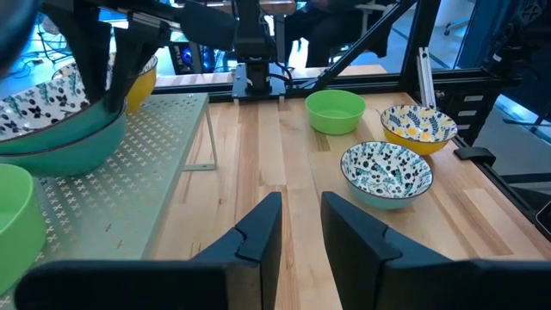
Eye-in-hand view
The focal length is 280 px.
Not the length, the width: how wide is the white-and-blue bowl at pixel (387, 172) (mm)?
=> About 117 mm, judging by the image.
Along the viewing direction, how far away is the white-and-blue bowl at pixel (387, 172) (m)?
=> About 0.433 m.
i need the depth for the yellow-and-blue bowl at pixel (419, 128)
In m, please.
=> It's about 0.520 m away.
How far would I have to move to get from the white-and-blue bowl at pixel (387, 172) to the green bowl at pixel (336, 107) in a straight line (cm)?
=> That's roughly 21.7 cm.
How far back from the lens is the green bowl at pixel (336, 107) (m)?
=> Somewhere near 0.599 m.
